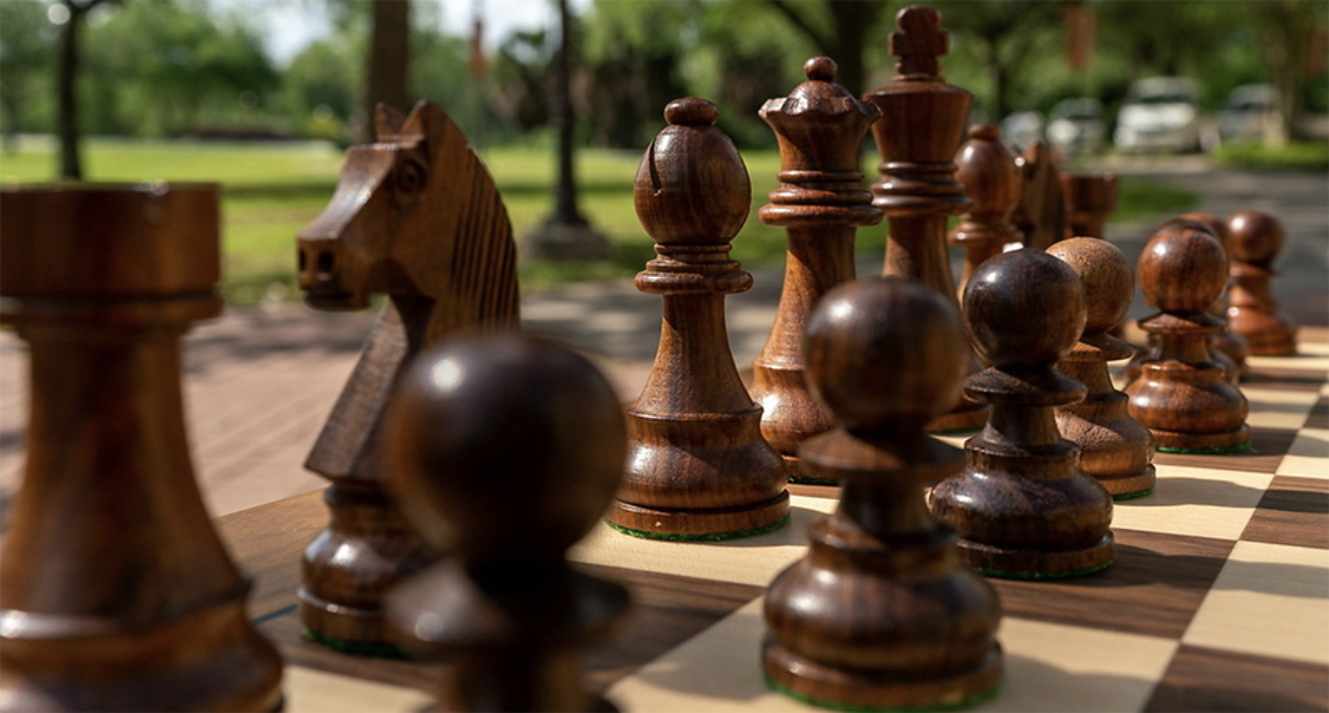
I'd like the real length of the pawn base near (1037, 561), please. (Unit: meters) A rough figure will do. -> Somewhere around 0.02 m.
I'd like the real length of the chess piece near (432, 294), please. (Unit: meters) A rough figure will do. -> Somewhere around 0.07 m.
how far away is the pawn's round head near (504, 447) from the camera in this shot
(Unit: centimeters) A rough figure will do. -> Depth: 20 cm.
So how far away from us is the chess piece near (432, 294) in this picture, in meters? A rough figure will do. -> 0.25 m from the camera.
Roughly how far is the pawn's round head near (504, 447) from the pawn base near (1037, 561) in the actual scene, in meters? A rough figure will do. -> approx 0.10 m
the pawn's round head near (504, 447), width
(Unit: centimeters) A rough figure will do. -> 2 cm or so.
